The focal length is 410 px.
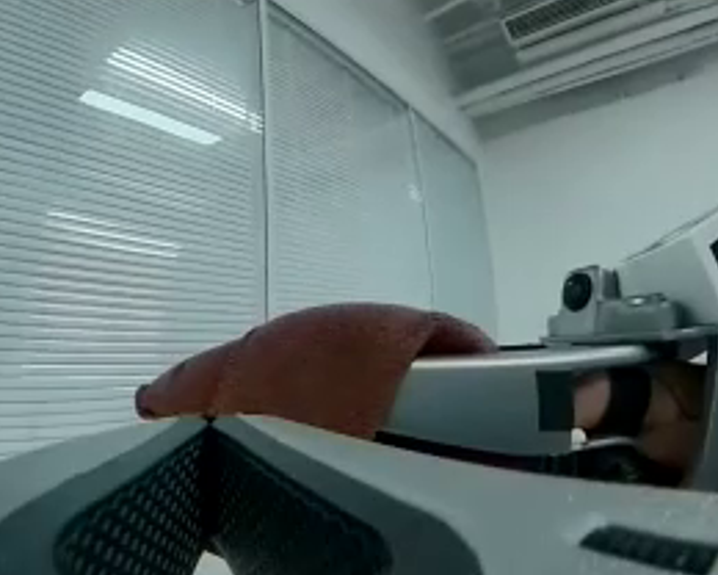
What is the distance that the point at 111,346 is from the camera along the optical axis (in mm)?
695

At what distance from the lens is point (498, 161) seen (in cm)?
310.5

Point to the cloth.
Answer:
[316, 349]

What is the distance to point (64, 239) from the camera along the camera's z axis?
0.622 metres

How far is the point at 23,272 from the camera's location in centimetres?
55.5

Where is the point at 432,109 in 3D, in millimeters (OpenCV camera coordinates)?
(459, -1001, 2339)

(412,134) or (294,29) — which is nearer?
(294,29)

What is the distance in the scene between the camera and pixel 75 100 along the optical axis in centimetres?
63.9

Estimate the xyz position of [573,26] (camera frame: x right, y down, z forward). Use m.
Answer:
(1.391, -1.479, 2.259)

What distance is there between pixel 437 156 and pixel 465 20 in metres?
1.342

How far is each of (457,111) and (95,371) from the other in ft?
9.118

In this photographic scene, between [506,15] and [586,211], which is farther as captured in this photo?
[586,211]

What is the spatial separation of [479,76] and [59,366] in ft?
10.716

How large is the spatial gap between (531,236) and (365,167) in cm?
177.4

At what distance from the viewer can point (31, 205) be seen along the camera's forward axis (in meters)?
0.568

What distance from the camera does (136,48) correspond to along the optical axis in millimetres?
764

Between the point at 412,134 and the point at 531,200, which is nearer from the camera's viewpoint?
the point at 412,134

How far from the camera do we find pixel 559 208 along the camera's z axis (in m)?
2.894
